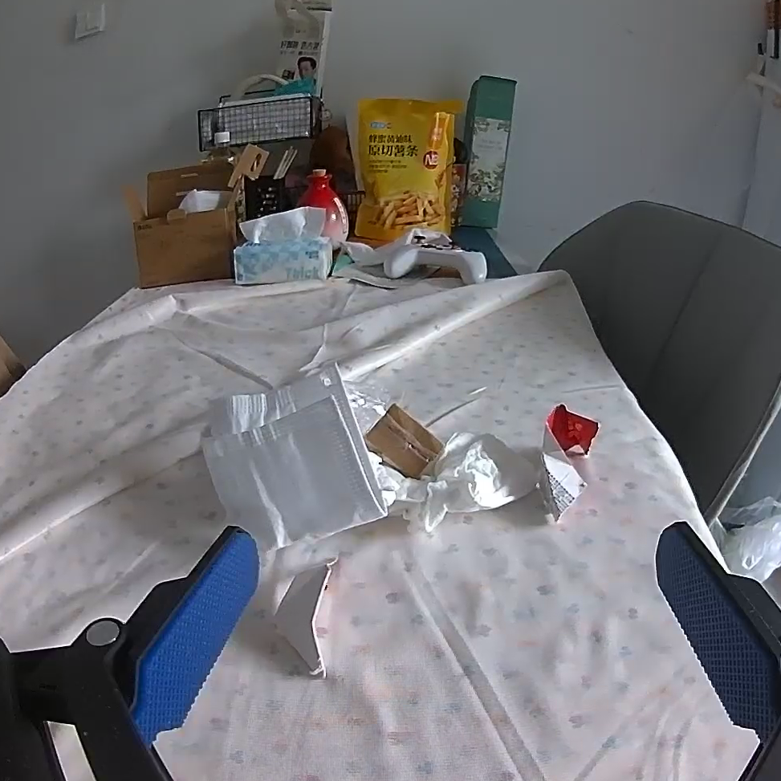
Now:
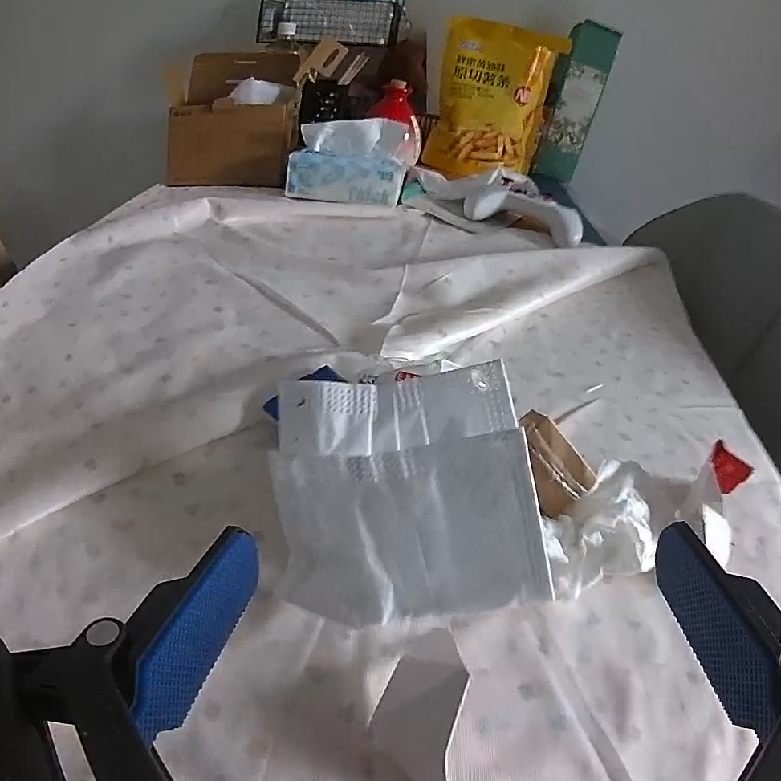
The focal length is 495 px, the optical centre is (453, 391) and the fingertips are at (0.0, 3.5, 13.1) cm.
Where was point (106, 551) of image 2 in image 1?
[112, 532]
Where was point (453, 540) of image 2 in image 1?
[311, 478]
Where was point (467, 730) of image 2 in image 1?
[344, 623]
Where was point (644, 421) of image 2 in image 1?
[521, 408]
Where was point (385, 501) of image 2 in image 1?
[266, 458]
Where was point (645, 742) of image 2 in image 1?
[494, 638]
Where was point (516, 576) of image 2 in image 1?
[353, 497]
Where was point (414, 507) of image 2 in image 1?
[283, 459]
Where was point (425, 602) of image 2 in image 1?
[303, 525]
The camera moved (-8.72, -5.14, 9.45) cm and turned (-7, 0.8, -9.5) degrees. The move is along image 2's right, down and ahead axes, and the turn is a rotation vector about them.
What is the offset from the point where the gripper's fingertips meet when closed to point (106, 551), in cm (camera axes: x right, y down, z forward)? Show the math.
In image 1: (112, 532)
Lens distortion: too large to triangulate
Depth ≈ 18.3 cm
Right of the camera ≈ -16.5 cm
Down from the camera ≈ 7.6 cm
Offset = (right, down, depth) − fingertips = (-16.5, 7.6, 18.3) − (0.0, 3.5, 13.1) = (-16.5, 4.1, 5.2) cm
Between the fingers? no
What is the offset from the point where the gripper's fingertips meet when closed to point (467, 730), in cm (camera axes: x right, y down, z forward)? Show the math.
In image 1: (344, 623)
Lens distortion: too large to triangulate
Depth ≈ 16.6 cm
Right of the camera ≈ 0.6 cm
Down from the camera ≈ 13.7 cm
Offset = (right, down, depth) − fingertips = (0.6, 13.7, 16.6) − (0.0, 3.5, 13.1) = (0.6, 10.2, 3.5) cm
Between the fingers? no
